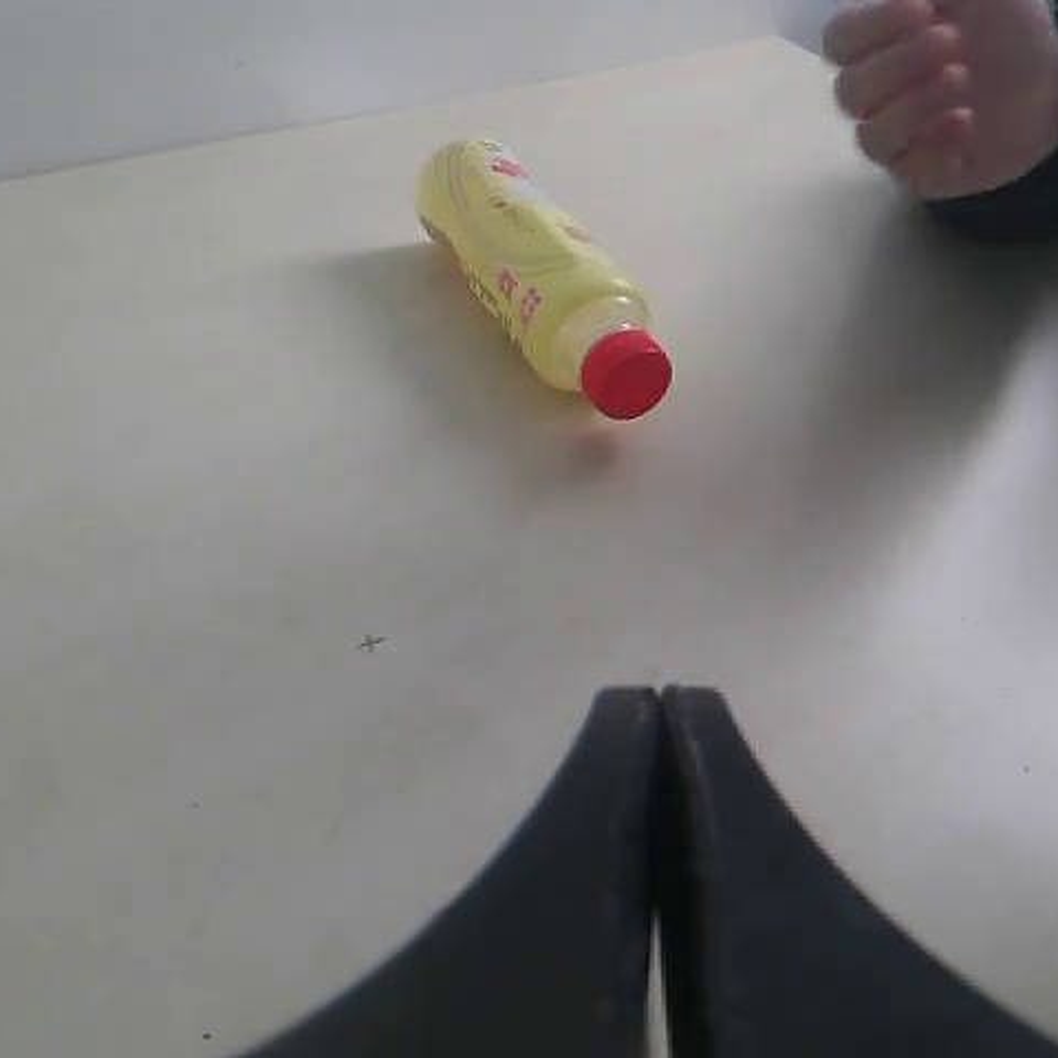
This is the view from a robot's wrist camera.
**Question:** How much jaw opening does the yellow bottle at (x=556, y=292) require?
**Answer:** 2.3 inches

